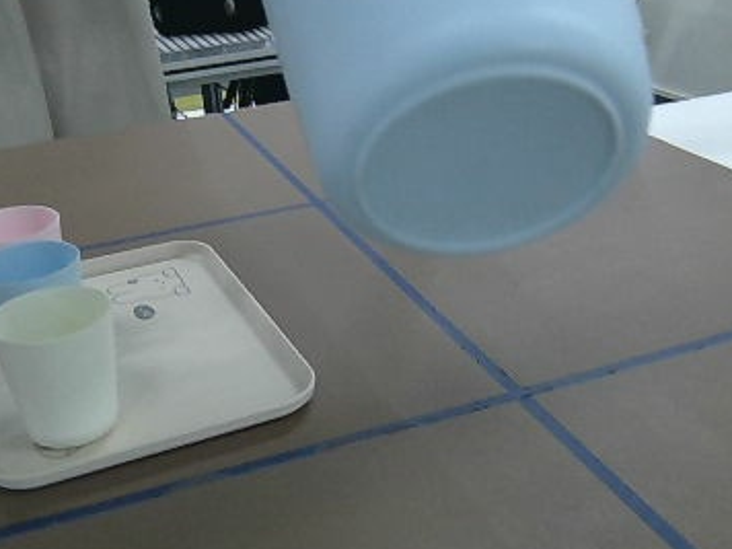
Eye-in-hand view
**Question:** Tell me: the spot at <628, 510> or the spot at <223, 161>, which is nearer the camera?
**Answer:** the spot at <628, 510>

**Question:** Relative to the camera, is the spot at <214, 371> farther off than the spot at <280, 124>? (yes/no)
**Answer:** no

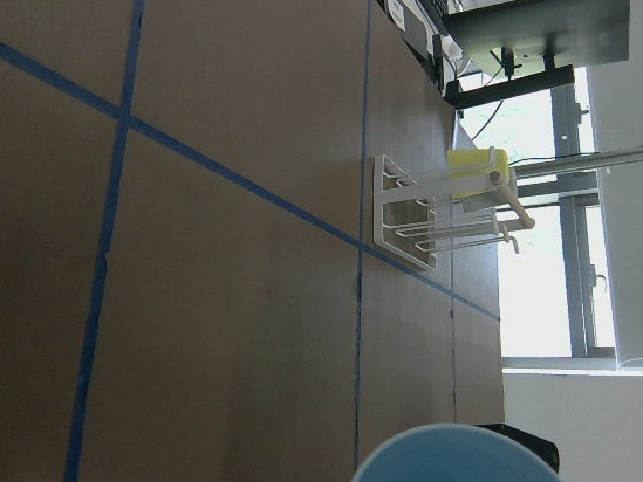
**Question:** Tell me: the spot at <520, 90> or the spot at <274, 104>, which is nearer the camera?
**Answer:** the spot at <274, 104>

**Question:** Relative to the camera, is the spot at <301, 289> farther off than the spot at <198, 110>? (yes/no)
**Answer:** yes

